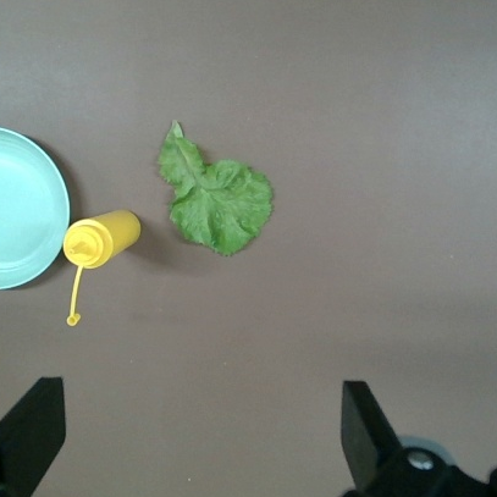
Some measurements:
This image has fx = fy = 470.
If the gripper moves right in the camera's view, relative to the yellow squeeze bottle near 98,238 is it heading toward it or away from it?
Away from it.

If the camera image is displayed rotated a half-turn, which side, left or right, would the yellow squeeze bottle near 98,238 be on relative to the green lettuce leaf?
Right.

